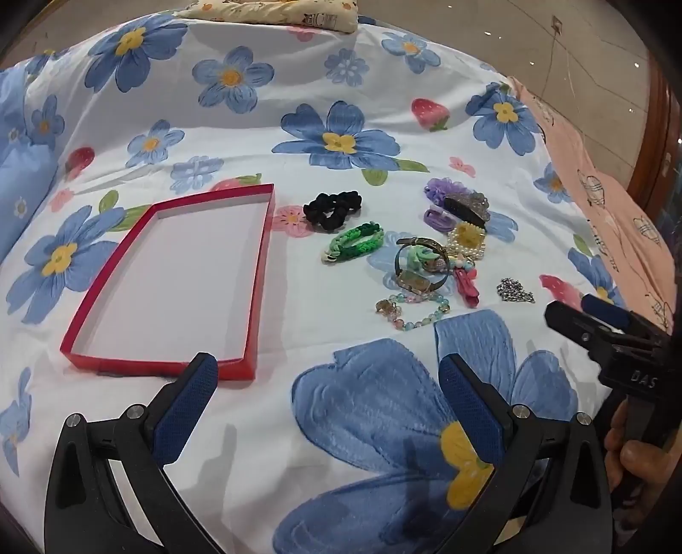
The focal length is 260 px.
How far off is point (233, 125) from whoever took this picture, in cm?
48.6 cm.
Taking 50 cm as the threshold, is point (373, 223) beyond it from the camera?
Nope.
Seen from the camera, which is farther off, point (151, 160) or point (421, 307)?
Point (151, 160).
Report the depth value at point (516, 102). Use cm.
50.6 cm.
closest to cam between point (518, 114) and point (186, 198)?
Point (186, 198).
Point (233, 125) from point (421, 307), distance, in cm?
53.7 cm.
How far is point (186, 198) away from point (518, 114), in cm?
87.5 cm.
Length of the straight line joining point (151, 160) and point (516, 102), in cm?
99.4 cm.
